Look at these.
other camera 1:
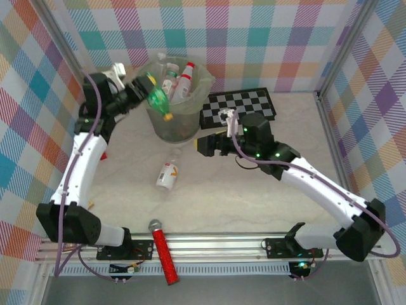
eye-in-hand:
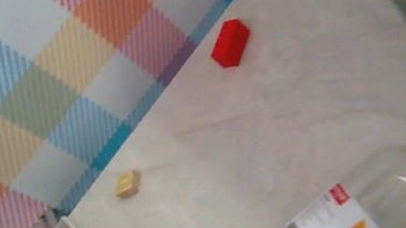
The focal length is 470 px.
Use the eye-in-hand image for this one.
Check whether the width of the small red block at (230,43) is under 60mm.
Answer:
Yes.
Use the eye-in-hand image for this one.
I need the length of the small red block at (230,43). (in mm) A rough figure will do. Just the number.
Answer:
67
